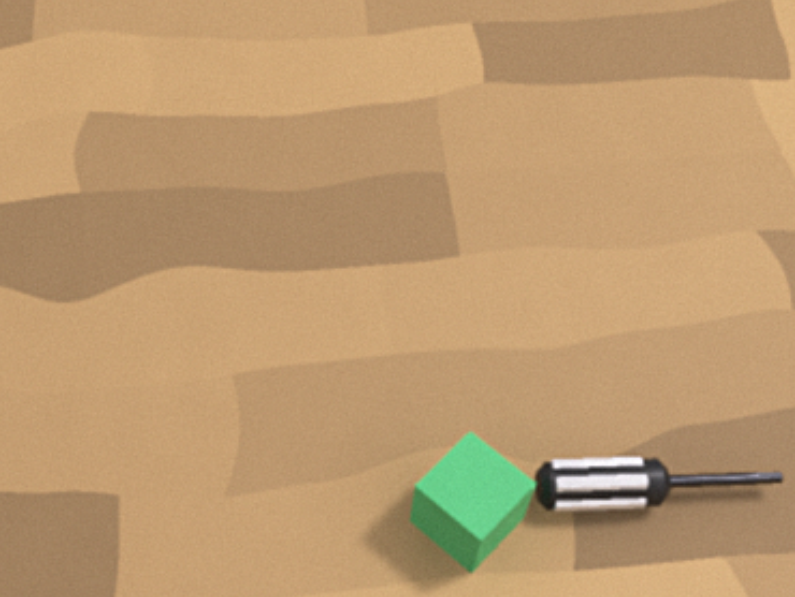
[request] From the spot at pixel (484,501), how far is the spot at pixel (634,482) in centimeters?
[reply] 6.2
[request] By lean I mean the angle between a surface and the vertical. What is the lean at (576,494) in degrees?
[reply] 38
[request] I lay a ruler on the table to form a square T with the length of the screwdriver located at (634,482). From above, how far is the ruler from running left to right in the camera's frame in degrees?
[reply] 82
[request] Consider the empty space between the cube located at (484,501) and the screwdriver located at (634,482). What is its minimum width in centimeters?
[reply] 0.6
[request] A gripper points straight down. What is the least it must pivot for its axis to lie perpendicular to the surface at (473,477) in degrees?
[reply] 0
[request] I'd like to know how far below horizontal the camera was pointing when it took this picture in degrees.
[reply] 54
